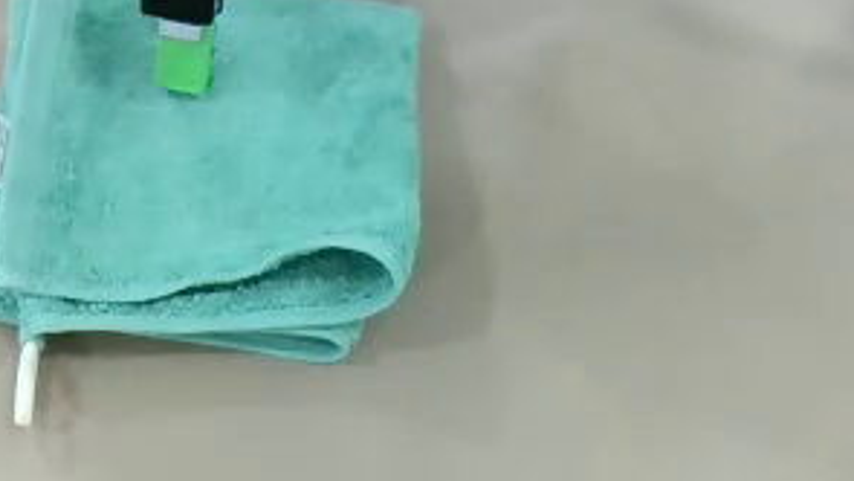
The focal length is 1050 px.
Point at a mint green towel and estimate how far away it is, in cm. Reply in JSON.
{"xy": [244, 215], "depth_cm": 40.2}
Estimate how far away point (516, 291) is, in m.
0.406
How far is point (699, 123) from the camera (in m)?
0.446
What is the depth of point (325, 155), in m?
0.420
